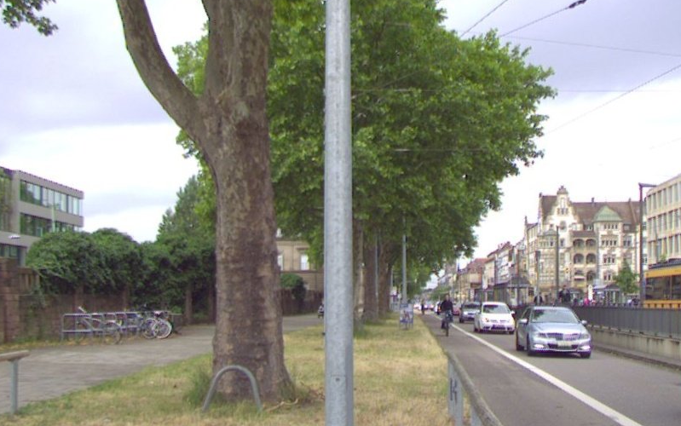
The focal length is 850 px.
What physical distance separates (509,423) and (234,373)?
11.4 ft

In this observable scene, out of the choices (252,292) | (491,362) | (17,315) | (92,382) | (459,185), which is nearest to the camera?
(92,382)

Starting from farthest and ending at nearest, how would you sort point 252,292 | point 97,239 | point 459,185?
point 252,292 > point 459,185 > point 97,239

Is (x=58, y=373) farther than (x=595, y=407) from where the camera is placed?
Yes

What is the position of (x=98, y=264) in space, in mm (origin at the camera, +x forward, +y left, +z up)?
(29612, 8490, -1762)

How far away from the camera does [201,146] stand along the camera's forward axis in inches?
425

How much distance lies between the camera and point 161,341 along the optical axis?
2668 centimetres

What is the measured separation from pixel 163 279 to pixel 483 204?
2752 centimetres

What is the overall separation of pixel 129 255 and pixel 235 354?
22243 mm

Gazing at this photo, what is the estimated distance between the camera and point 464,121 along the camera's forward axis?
30268 mm

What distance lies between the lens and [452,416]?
9.72 m

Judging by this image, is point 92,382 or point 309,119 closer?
point 92,382

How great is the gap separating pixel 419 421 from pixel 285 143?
63.3ft

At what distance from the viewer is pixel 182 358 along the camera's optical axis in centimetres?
1931

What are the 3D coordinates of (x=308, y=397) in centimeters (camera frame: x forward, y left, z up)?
(1116, 43, -238)

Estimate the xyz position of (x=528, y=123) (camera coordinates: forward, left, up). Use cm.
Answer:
(2930, -641, 292)

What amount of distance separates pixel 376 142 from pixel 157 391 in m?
18.6

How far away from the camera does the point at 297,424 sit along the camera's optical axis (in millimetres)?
9079

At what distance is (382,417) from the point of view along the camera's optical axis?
976 cm

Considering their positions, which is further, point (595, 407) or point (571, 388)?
point (571, 388)

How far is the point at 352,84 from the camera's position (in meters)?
4.83

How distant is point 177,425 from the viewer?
9.11m

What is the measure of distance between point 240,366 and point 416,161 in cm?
2123
